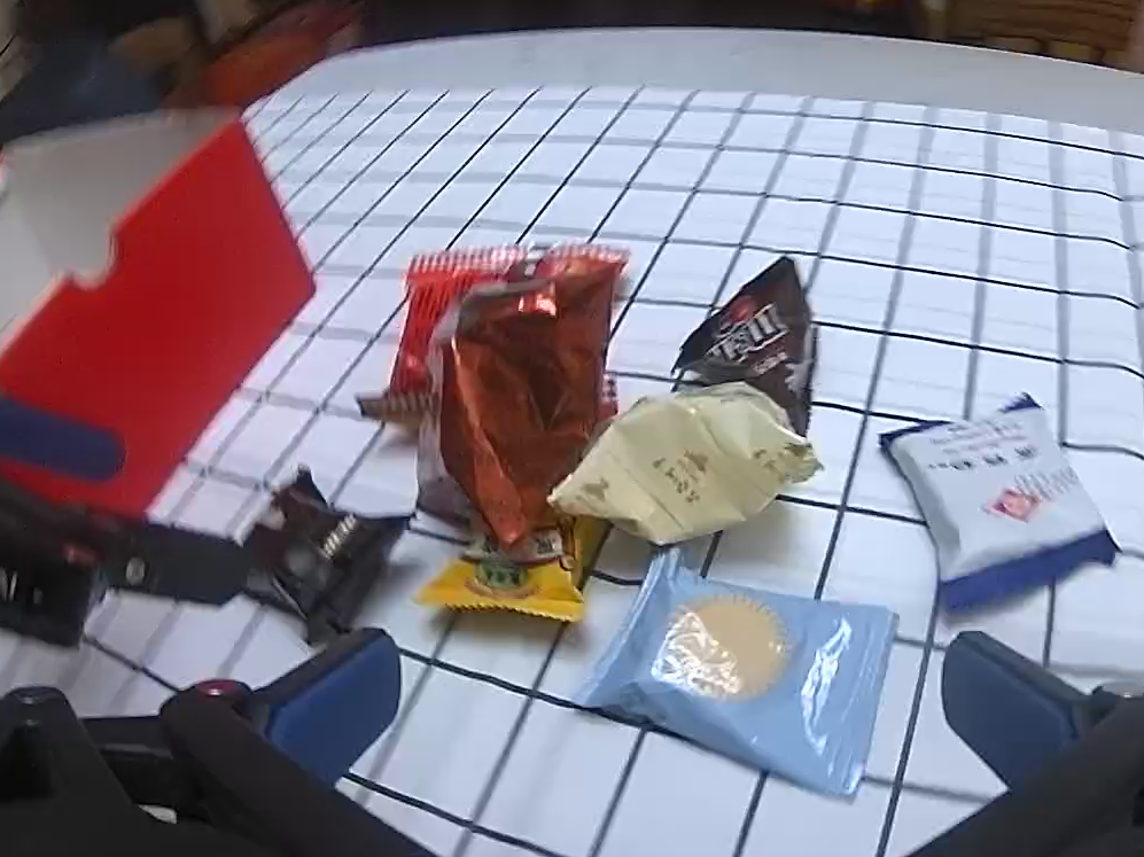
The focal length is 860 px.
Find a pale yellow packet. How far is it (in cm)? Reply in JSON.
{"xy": [695, 462], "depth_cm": 25.5}
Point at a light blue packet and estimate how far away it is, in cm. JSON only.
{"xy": [772, 680], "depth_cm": 23.8}
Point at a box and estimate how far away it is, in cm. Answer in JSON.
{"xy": [109, 277], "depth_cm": 29.2}
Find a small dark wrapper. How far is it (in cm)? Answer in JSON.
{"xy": [320, 561], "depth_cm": 26.9}
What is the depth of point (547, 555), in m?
0.27
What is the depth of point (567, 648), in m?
0.27
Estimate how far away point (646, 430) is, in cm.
25.9
